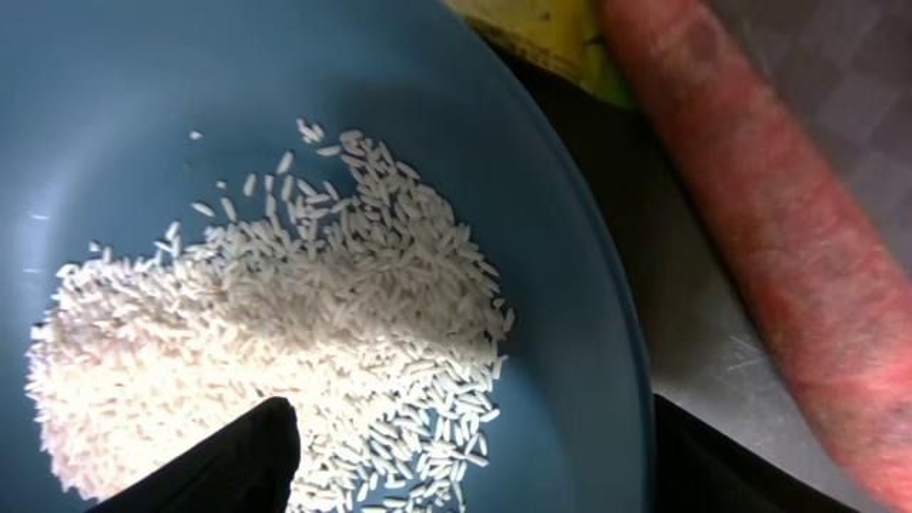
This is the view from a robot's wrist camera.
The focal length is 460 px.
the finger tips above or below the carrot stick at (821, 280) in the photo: below
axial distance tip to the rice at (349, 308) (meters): 0.032
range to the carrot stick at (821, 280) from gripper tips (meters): 0.075
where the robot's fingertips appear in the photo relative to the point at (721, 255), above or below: below
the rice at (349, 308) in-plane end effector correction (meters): left 0.028 and up 0.007
